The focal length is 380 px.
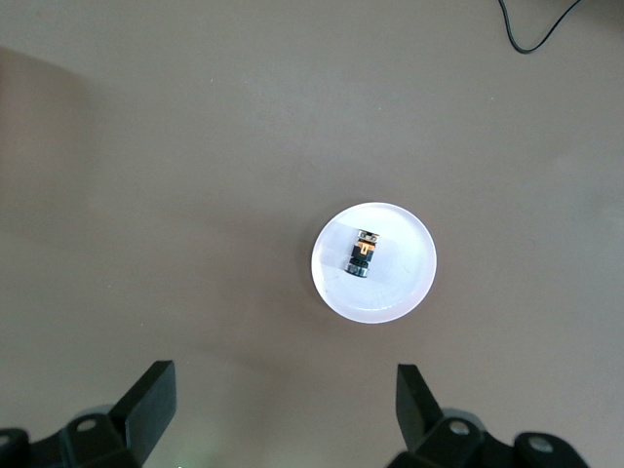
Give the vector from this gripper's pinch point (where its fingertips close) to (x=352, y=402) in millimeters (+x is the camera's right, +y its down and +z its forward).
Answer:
(74, 216, 458)

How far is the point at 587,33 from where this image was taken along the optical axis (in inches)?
20.39

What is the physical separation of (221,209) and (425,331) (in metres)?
0.371

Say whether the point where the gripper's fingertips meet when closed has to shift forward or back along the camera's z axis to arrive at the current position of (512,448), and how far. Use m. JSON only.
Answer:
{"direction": "back", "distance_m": 0.062}

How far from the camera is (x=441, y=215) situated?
56.5 cm

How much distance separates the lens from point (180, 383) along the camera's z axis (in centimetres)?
61.3

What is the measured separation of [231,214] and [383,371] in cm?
34.9

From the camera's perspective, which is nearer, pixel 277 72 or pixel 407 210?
pixel 277 72

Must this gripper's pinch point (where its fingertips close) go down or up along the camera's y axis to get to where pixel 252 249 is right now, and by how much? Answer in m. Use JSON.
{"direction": "up", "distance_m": 0.039}

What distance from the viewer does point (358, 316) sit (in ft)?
1.913

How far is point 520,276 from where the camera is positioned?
1.912 feet

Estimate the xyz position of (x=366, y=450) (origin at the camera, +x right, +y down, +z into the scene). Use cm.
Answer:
(8.8, 36.8, 63.9)

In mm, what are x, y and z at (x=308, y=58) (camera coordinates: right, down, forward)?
(-8, -245, 522)

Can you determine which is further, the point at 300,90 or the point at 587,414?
the point at 587,414

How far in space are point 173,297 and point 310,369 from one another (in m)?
0.246

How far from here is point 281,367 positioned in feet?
1.999

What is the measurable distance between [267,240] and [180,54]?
0.945 feet

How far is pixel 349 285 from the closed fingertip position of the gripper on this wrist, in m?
0.420

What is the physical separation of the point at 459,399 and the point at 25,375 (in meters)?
0.711

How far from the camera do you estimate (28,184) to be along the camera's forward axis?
0.551 metres

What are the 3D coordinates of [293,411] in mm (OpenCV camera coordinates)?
(-34, 293, 624)

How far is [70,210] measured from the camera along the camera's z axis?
55.9 cm

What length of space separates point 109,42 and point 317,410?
637 mm

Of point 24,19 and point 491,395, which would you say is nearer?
point 24,19

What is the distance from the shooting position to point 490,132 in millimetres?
542
